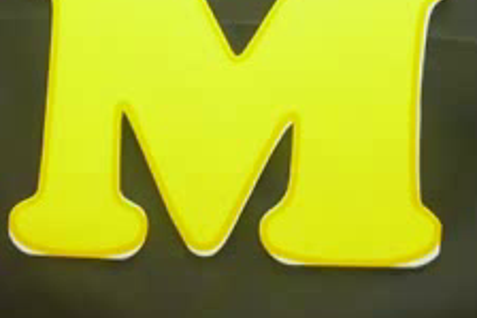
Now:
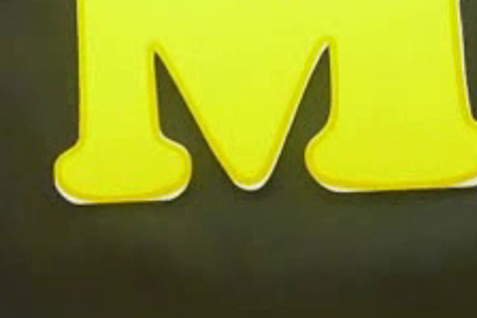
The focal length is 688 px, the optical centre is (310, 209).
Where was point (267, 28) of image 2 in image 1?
[235, 100]
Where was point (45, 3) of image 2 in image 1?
[18, 48]
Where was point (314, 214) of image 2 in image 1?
[259, 282]
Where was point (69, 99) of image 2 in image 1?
[32, 148]
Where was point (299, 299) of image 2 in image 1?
out of view
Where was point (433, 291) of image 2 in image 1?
out of view
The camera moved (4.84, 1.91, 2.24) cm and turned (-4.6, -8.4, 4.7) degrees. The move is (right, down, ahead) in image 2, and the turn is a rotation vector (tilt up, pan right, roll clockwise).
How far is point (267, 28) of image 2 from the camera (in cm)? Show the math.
In image 1: (235, 100)
Lens distortion: too large to triangulate
Estimated depth ≈ 60.2 cm
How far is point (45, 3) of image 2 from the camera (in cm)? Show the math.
In image 1: (18, 48)
Lens distortion: too large to triangulate
Estimated depth ≈ 62.3 cm
